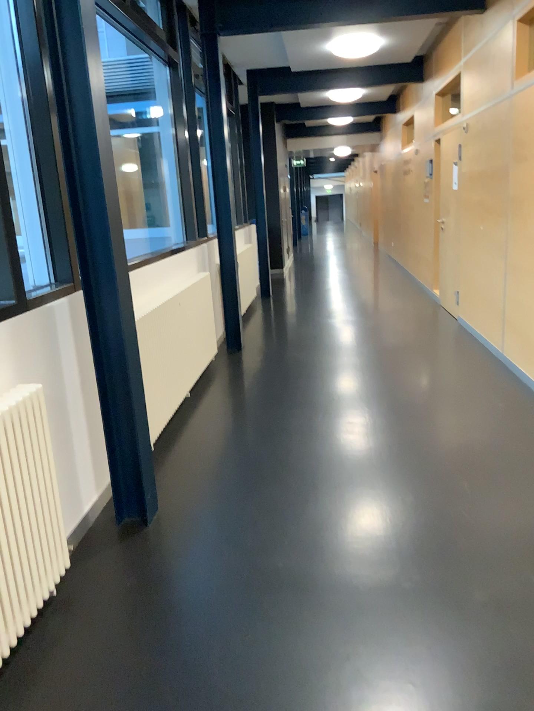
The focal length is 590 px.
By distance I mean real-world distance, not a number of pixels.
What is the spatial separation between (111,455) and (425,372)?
9.26ft

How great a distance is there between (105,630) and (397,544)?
1186mm

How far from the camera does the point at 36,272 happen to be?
8.89 feet

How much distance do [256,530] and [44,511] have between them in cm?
95

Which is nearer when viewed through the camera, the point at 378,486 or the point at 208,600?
the point at 208,600

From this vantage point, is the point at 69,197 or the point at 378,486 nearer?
the point at 69,197

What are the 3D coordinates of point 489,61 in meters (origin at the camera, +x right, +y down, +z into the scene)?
(1.78, -2.29, 4.72)

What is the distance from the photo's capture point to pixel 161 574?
2.35 meters

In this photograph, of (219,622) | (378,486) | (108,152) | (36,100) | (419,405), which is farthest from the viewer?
(419,405)

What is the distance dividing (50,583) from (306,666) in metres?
0.95

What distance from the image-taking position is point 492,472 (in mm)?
3029

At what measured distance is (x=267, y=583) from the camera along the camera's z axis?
7.41ft

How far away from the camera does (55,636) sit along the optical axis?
79.4 inches

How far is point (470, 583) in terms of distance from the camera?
2184 millimetres

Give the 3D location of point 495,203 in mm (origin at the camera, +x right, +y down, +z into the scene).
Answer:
(1859, -1177, 4793)

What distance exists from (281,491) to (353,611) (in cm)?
95

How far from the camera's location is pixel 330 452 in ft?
11.1

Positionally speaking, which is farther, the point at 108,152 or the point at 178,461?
the point at 178,461

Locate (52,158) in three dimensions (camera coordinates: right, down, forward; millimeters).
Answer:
(-947, -843, 2627)

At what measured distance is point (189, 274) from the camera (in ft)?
14.6

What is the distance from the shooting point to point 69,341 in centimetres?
262

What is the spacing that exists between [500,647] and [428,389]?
8.46 ft

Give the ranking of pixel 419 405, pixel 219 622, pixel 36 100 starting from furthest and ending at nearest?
pixel 419 405, pixel 36 100, pixel 219 622
